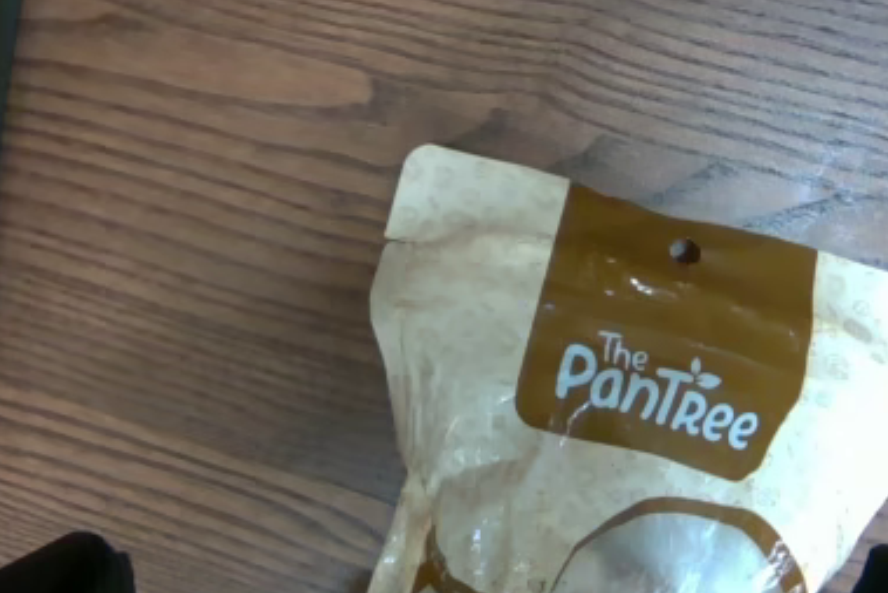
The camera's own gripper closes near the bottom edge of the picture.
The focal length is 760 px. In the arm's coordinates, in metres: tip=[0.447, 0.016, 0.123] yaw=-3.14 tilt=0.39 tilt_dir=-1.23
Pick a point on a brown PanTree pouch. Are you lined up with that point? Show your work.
Brown PanTree pouch: at (671, 376)
Going straight down, the gripper lands at: (528, 421)
Gap right in the picture ≈ 0.034 m
Gap up in the picture ≈ 0.011 m
Picture right, in the arm's axes = (cos(yaw), sin(yaw)) = (cos(-3.14), sin(-3.14)) = (-1.000, -0.002)
Picture up, in the arm's axes = (-sin(yaw), cos(yaw)) = (0.002, -1.000)
Move = gap right × picture right + gap up × picture up = 0.034 × (-1.000, -0.002) + 0.011 × (0.002, -1.000) = (-0.034, -0.011) m
Goal = tip + move = (0.447, 0.016) + (-0.034, -0.011) = (0.413, 0.005) m
Length of the move = √((-0.034)² + (-0.011)²) = 0.036 m
Lined up (within 0.02 m)? 0.036 ≥ 0.02, so no
